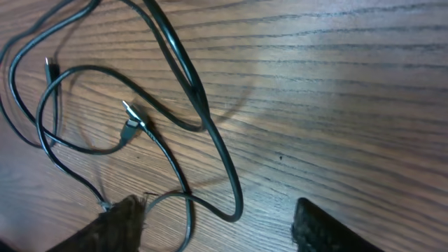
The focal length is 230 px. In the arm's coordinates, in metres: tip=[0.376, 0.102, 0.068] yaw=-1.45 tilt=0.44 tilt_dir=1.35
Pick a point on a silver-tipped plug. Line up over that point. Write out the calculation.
Silver-tipped plug: at (132, 121)
Going straight down, the gripper lands at: (265, 146)
Gap right in the picture ≈ -0.116 m
Gap up in the picture ≈ 0.008 m
Picture right, in the arm's axes = (cos(yaw), sin(yaw)) = (cos(-1.45), sin(-1.45)) = (0.121, -0.993)
Picture up, in the arm's axes = (-sin(yaw), cos(yaw)) = (0.993, 0.121)
Move = gap right · picture right + gap up · picture up = -0.116 · (0.121, -0.993) + 0.008 · (0.993, 0.121) = (-0.006, 0.116) m
New position = tip + move = (0.376, 0.102) + (-0.006, 0.116) = (0.370, 0.218) m
Length of the move = √((-0.006)² + 0.116²) = 0.116 m
Lined up before moving (within 0.02 m)? 0.116 ≥ 0.02, so no
